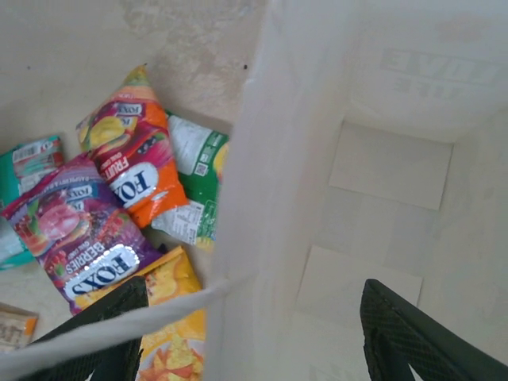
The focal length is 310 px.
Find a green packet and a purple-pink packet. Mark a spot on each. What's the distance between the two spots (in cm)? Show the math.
Green packet: at (200, 147), depth ~ 32.9 cm
Purple-pink packet: at (73, 224), depth ~ 32.5 cm
Gap in the image plane ~ 15.5 cm
Depth gap = 32.9 - 32.5 = 0.4 cm
Straight-line distance = sqrt(gap in the image plane**2 + depth gap**2) = sqrt(15.5**2 + 0.4**2) = 15.5 cm
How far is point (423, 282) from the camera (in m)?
0.300
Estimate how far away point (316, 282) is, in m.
0.319
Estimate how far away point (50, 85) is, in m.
0.424
